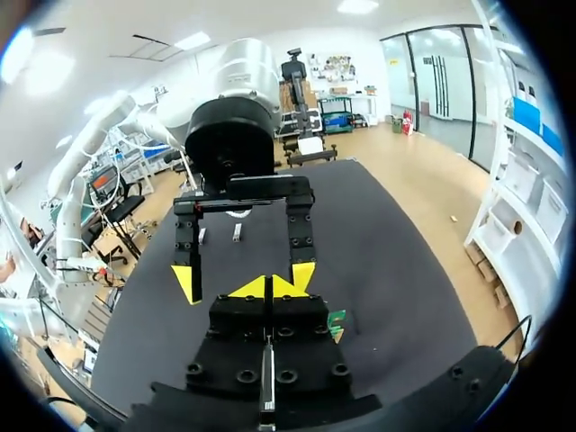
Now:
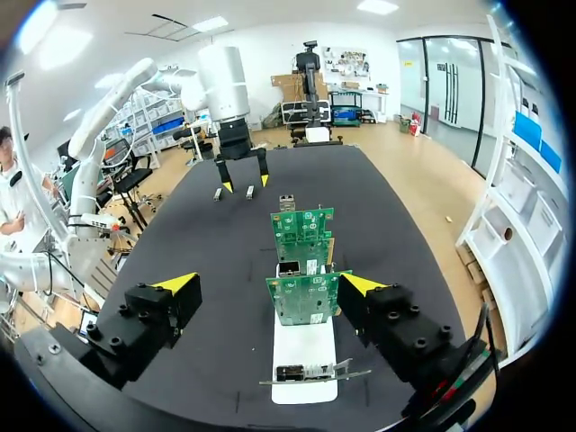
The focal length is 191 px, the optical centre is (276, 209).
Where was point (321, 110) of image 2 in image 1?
[312, 119]
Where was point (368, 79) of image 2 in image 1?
[355, 82]
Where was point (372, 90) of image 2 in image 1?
[360, 93]
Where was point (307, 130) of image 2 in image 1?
[299, 141]
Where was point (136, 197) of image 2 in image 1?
[130, 226]
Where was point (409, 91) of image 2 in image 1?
[397, 89]
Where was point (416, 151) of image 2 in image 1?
[411, 151]
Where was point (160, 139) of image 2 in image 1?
[153, 163]
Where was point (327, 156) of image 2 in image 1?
[323, 175]
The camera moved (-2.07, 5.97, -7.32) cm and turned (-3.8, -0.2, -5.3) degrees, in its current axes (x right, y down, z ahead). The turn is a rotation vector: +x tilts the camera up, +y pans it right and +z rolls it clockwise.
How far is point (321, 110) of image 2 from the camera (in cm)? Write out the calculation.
Match in image 1: (312, 119)
Lens distortion: too large to triangulate
Estimated depth ≈ 275.6 cm
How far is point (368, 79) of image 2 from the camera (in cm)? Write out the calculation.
Match in image 1: (355, 82)
Lens distortion: too large to triangulate
Estimated depth ≈ 294.4 cm
